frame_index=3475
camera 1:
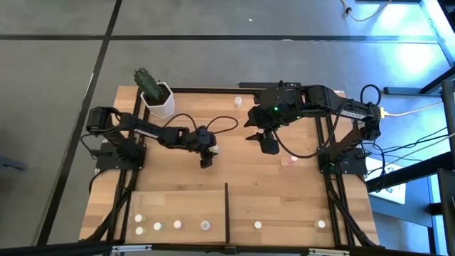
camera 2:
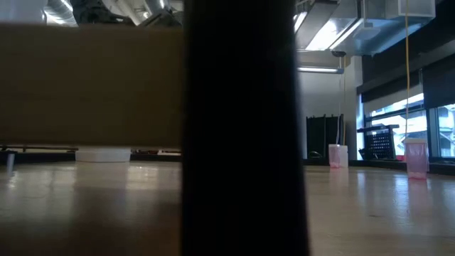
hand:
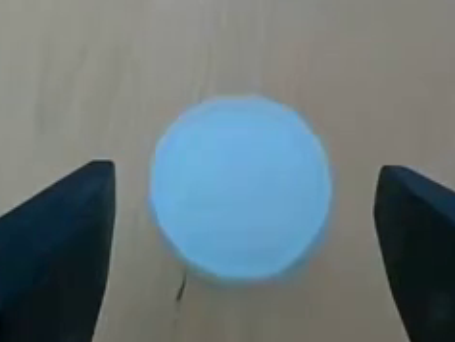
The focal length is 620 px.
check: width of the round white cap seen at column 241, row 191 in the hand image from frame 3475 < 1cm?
no
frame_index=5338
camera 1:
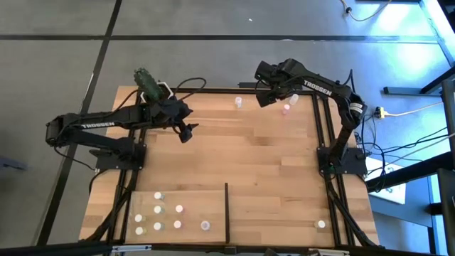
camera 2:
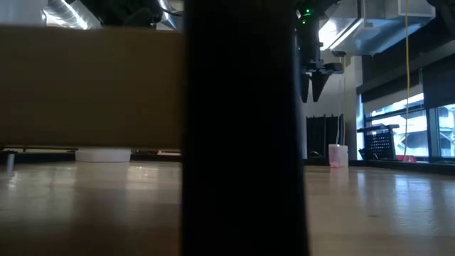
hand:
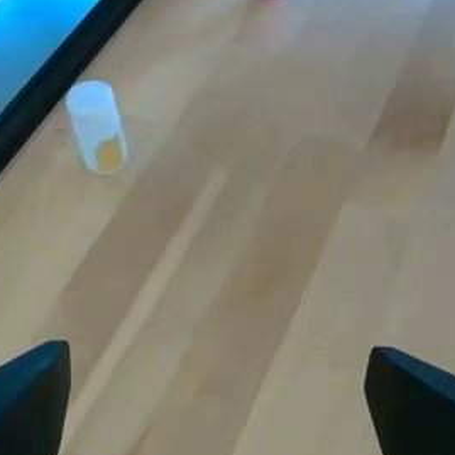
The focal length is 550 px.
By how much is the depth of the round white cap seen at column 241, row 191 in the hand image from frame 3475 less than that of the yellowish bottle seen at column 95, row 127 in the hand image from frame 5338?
29cm
